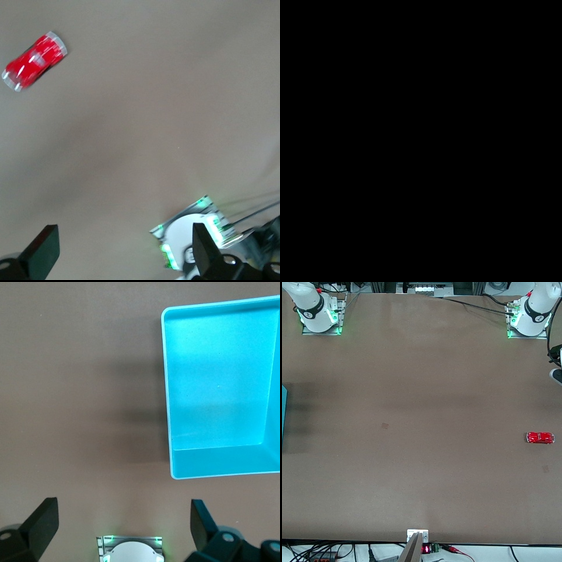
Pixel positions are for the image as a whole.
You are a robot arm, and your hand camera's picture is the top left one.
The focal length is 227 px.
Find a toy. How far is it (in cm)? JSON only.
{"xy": [35, 61], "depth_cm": 38.1}
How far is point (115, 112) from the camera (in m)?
0.475
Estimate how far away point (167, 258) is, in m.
0.641
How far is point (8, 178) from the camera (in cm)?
49.7
